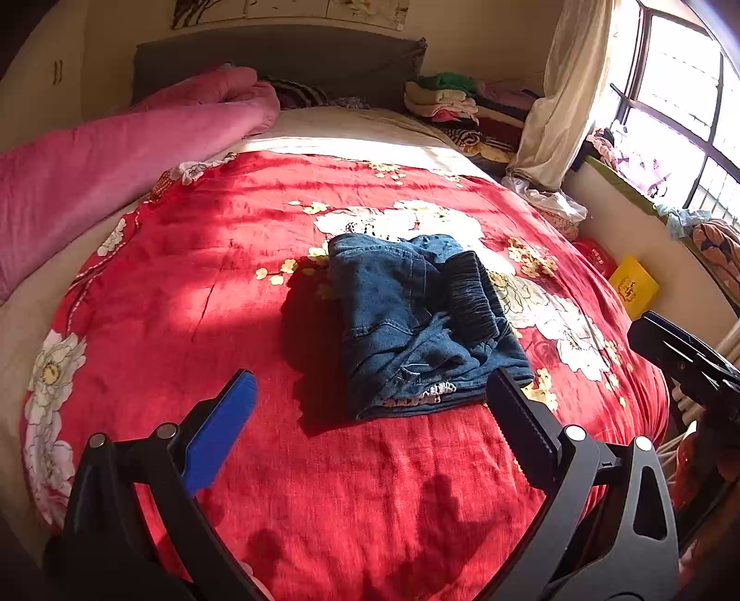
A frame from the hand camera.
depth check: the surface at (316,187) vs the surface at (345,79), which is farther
the surface at (345,79)
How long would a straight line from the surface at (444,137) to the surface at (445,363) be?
1.604m
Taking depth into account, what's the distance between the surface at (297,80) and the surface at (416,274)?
1.909m
